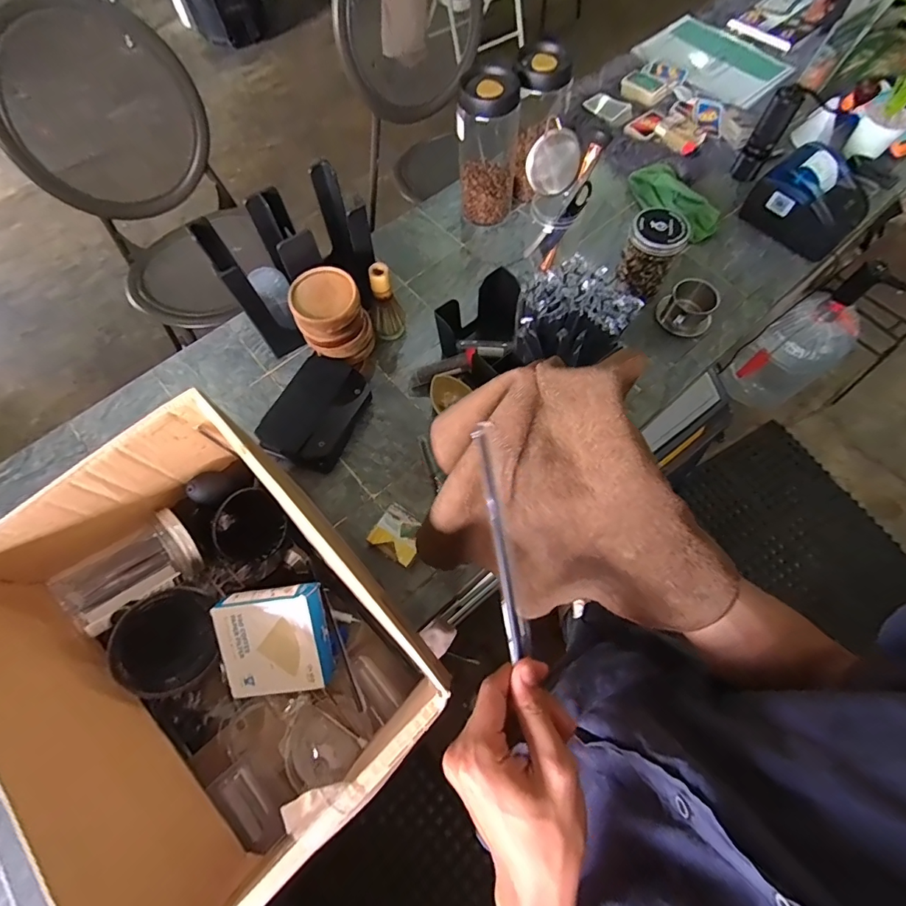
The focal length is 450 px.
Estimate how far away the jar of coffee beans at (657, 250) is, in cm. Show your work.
Opposite edges: (681, 216), (631, 291)
Physical span ≈ 15.4 cm
Span in the image = √((681 - 631)² + (291 - 216)²) = 90 px
Distance from the camera = focal length × physical span / span in the image = 450 × 15.4 / 90 = 77.0 cm
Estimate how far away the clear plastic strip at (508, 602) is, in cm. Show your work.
Opposite edges: (481, 423), (521, 660)
Physical span ≈ 16.7 cm
Span in the image = √((521 - 481)² + (660 - 423)²) = 240 px
Distance from the camera = focal length × physical span / span in the image = 450 × 16.7 / 240 = 31.3 cm
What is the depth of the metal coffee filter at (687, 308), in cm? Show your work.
Opposite edges: (710, 283), (668, 333)
Physical span ≈ 11.2 cm
Span in the image = √((710 - 668)² + (333 - 283)²) = 65 px
Distance from the camera = focal length × physical span / span in the image = 450 × 11.2 / 65 = 77.5 cm
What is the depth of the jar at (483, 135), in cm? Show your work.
Opposite edges: (490, 64), (482, 227)
Physical span ≈ 29.5 cm
Span in the image = √((490 - 482)² + (227 - 64)²) = 163 px
Distance from the camera = focal length × physical span / span in the image = 450 × 29.5 / 163 = 81.4 cm
